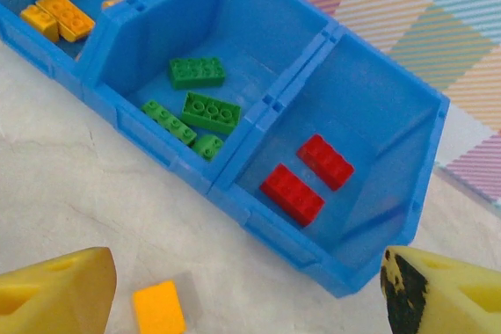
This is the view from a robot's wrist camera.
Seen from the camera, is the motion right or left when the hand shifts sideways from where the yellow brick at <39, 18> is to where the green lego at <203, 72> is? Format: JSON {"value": "right"}
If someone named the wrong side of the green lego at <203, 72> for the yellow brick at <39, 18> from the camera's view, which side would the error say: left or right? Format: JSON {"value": "right"}
